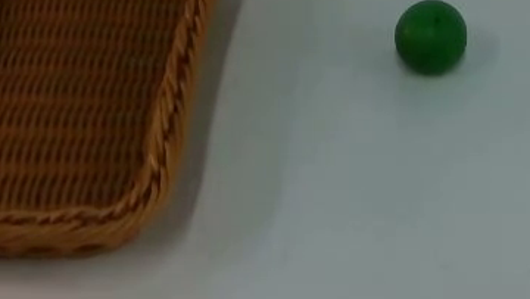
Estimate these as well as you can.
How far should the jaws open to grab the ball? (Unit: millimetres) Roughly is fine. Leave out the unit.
42
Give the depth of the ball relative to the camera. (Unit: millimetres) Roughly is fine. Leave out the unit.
530
